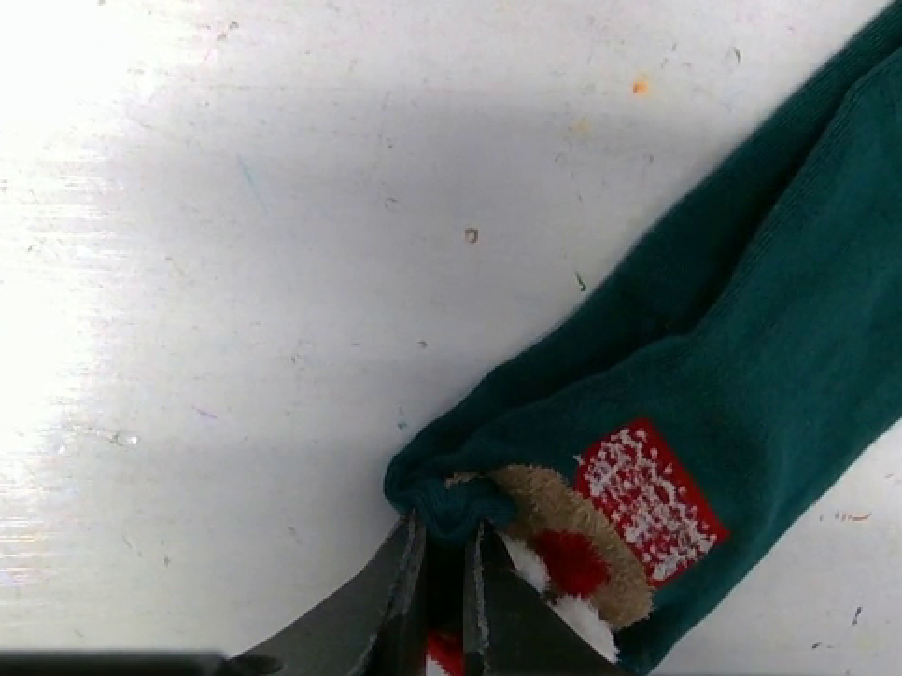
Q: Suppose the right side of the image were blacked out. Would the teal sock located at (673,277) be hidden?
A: yes
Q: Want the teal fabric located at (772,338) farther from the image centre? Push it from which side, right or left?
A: left
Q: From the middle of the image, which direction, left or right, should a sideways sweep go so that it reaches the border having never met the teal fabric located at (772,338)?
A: left
